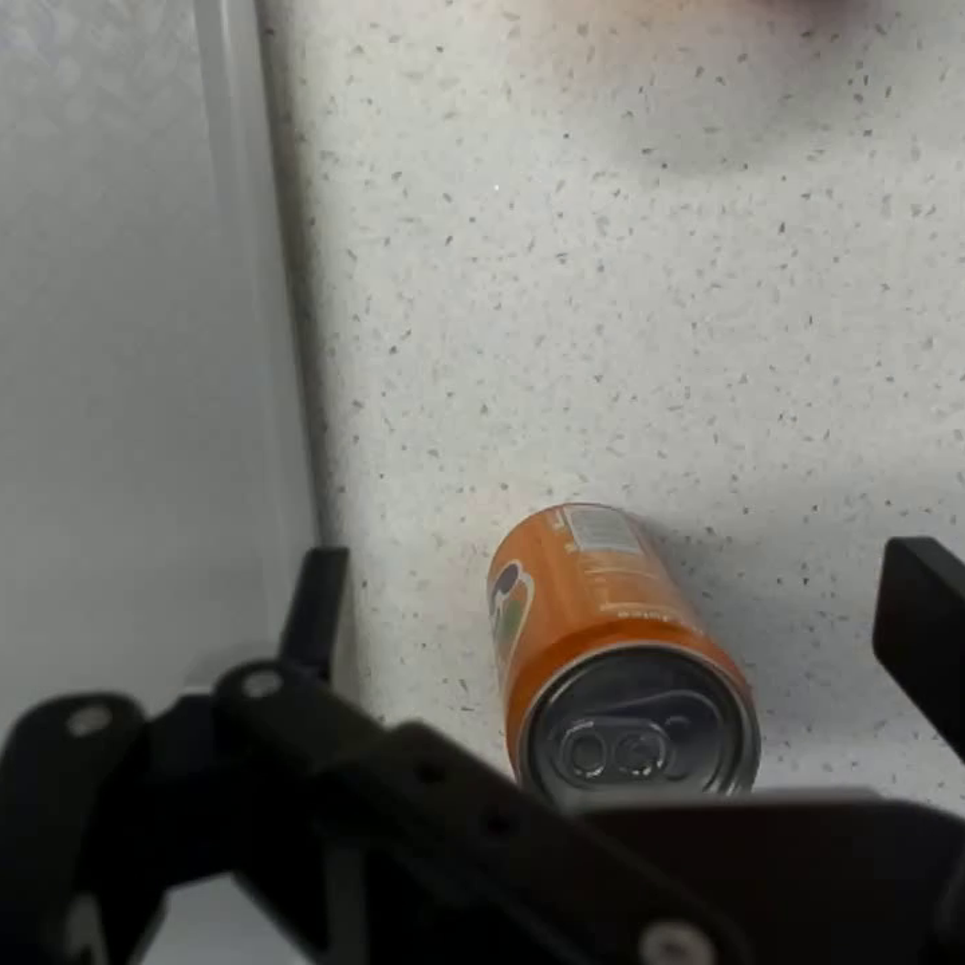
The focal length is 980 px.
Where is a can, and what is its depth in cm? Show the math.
Pixel: (585, 589)
Edges: (497, 667), (714, 639)
Size in pixels = √((714 - 497)² + (667 - 639)²) = 219 px
Actual size ≈ 5.0 cm
Distance = focal length × actual size / size in pixels = 980 × 5.0 / 219 = 22.4 cm
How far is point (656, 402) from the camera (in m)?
0.302
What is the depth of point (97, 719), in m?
0.109
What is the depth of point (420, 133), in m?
0.280
